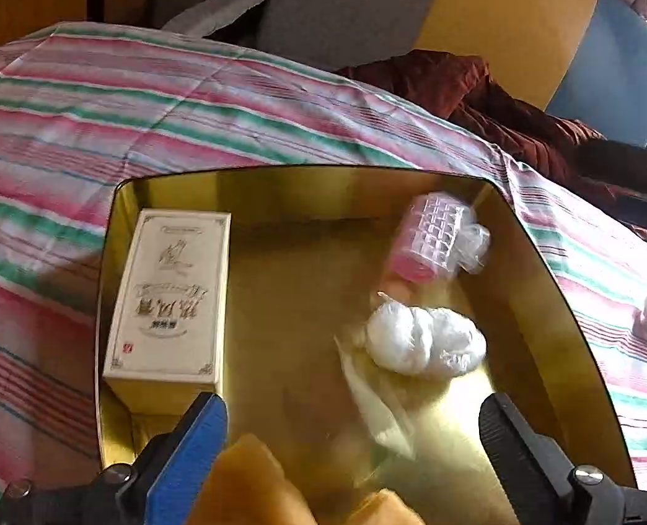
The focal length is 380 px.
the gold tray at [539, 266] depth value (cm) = 24.1
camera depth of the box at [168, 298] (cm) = 16.2
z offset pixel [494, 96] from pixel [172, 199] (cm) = 31.0
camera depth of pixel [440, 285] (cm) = 26.9
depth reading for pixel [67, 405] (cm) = 16.5
